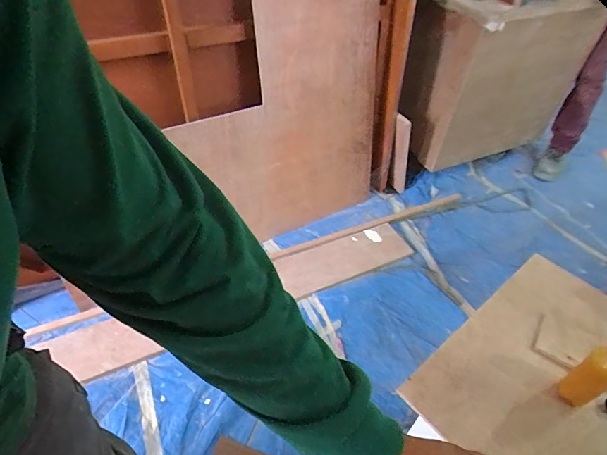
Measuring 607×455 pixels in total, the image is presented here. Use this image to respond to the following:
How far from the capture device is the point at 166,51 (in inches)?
45.24

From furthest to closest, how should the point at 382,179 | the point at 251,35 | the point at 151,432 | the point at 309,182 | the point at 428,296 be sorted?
the point at 382,179, the point at 309,182, the point at 428,296, the point at 251,35, the point at 151,432

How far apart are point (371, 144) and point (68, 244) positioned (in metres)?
1.57

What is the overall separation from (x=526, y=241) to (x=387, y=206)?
21.96 inches

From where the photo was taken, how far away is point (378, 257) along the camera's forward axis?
1.50 metres

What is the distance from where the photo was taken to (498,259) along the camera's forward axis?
5.078 feet

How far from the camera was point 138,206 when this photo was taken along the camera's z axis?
0.25 metres

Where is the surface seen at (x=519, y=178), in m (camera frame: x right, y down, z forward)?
(1.026, -0.234, 1.942)

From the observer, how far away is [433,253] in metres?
1.58

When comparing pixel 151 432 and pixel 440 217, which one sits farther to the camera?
pixel 440 217

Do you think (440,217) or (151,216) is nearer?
(151,216)

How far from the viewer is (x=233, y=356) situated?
30.0 centimetres

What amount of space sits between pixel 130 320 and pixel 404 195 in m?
1.61

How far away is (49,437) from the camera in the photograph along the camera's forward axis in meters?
0.41

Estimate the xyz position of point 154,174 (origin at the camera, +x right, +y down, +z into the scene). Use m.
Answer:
(-0.103, -0.037, 0.268)

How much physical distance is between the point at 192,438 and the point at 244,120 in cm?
97.9

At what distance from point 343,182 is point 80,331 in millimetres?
1105

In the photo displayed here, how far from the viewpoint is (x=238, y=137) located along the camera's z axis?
54.19 inches

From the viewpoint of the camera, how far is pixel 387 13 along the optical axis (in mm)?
1468

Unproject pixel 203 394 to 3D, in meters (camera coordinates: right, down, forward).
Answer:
(-0.291, 0.483, 1.136)

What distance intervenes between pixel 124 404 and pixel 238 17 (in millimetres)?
1192

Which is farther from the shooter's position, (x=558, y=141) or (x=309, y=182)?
(x=558, y=141)

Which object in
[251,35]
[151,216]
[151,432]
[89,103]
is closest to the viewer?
[89,103]
